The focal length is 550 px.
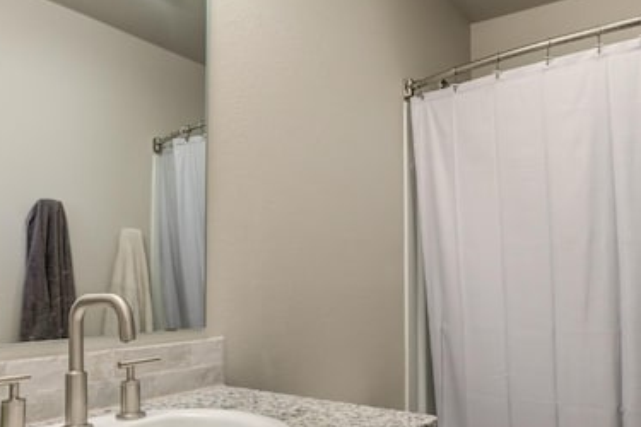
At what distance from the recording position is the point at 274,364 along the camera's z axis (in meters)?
1.40

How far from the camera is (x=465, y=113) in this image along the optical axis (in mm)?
2008

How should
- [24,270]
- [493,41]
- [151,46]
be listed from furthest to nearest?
[493,41]
[151,46]
[24,270]

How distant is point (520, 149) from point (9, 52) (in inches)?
59.1

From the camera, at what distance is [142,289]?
3.74 ft

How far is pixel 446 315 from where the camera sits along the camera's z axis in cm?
197

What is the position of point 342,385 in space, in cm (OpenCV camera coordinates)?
(7, 53, 165)

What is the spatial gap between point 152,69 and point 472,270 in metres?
1.25

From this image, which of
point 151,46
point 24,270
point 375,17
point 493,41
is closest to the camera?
point 24,270

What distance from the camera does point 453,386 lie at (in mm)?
1945

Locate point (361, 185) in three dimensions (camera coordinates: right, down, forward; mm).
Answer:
(140, -90, 1860)

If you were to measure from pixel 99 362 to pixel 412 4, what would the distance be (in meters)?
1.86

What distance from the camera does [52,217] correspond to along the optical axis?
1.01 meters

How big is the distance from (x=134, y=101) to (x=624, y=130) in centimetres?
140

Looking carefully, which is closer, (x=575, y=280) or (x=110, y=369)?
(x=110, y=369)

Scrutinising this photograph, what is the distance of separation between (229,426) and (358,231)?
988 mm

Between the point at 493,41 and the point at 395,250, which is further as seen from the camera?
the point at 493,41

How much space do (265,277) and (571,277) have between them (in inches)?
39.2

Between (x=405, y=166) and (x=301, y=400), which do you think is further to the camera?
(x=405, y=166)

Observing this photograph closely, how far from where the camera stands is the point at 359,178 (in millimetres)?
1852

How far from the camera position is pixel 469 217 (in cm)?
195

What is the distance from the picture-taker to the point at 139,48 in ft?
4.02

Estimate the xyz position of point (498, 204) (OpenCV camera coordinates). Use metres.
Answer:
(0.61, -0.03, 1.89)
